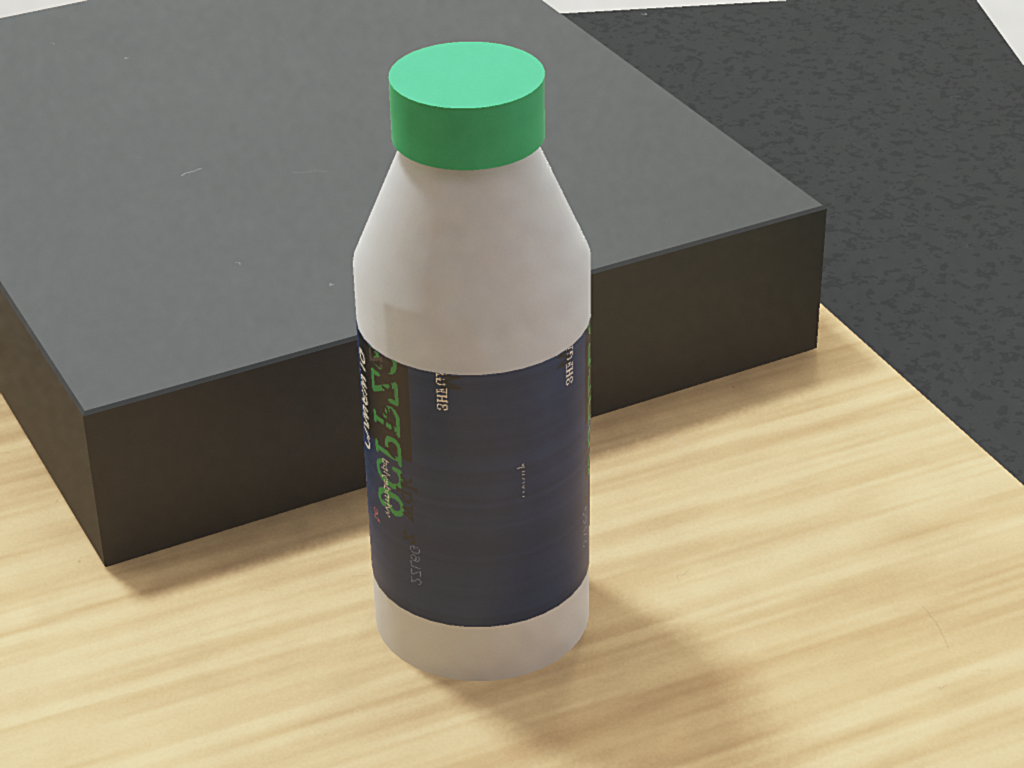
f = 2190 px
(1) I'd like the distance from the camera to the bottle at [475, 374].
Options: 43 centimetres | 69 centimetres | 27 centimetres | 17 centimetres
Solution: 43 centimetres
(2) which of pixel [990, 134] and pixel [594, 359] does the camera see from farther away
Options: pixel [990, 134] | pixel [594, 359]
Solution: pixel [990, 134]
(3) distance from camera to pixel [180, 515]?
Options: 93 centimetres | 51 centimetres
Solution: 51 centimetres
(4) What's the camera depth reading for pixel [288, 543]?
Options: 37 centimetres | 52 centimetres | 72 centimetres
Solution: 52 centimetres
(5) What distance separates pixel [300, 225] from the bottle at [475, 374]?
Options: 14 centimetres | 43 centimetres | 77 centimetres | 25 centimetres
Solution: 14 centimetres
